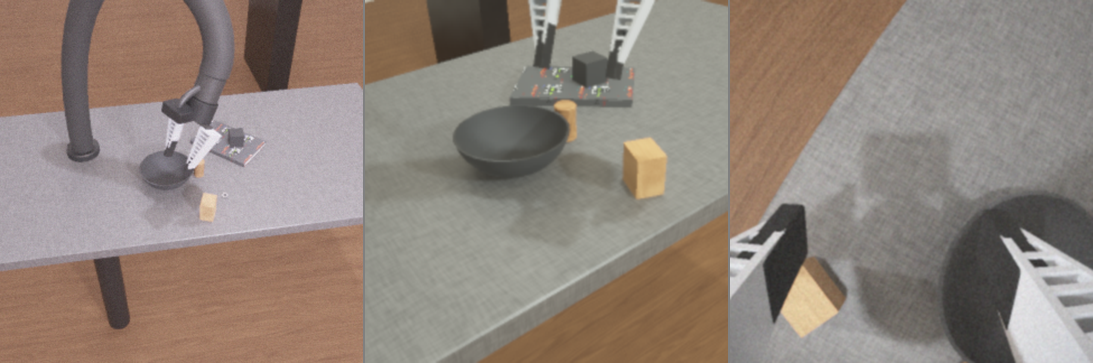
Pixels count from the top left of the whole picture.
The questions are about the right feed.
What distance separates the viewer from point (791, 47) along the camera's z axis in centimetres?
122.2

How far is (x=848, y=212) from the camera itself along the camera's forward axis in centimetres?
26.2

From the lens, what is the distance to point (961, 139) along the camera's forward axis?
0.277 meters

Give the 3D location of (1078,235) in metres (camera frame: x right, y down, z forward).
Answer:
(0.129, 0.043, 0.246)

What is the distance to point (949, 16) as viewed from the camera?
11.64 inches

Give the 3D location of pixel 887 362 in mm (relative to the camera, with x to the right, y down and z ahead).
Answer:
(-17, 142, 246)

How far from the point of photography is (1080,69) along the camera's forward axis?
29.8cm

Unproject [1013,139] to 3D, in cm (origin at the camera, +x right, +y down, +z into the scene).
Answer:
(8.6, -3.4, 28.1)

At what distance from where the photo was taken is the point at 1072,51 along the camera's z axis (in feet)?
0.987

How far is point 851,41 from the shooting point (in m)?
1.243

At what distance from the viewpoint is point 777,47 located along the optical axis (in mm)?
1219

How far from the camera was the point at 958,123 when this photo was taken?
0.279m
